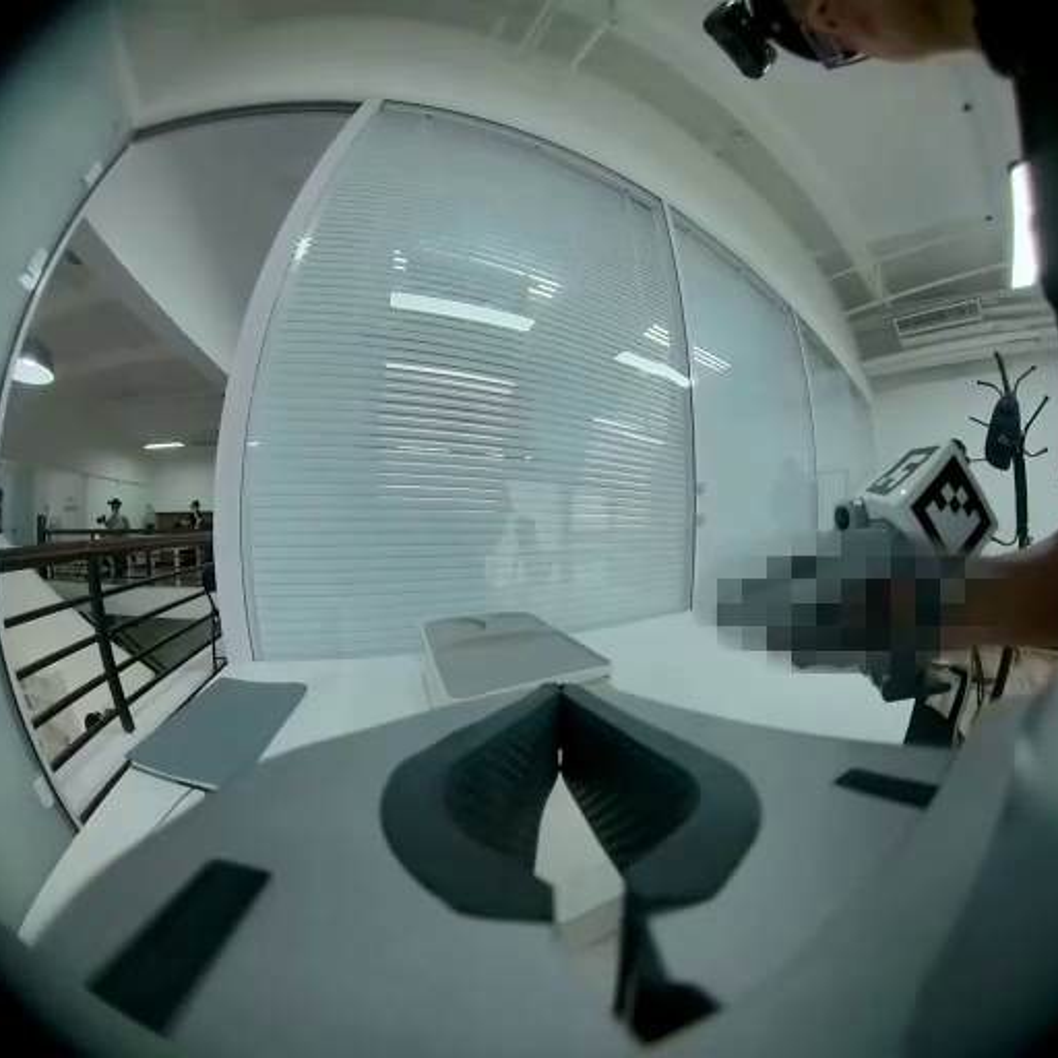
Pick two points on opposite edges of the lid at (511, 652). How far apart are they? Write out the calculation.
Actual size ≈ 21.2 cm
Endpoints: (424, 662), (585, 644)
Apparent size = √((585 - 424)² + (662 - 644)²) = 162 px
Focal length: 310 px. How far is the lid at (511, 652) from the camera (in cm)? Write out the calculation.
Distance from the camera = focal length × actual size / apparent size = 310 × 21.2 / 162 = 40.6 cm
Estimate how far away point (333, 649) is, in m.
0.467
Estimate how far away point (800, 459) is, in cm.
122.9
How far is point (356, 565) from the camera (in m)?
0.490
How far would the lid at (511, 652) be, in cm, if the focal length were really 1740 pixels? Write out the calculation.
Distance from the camera = focal length × actual size / apparent size = 1740 × 21.2 / 162 = 227.7 cm
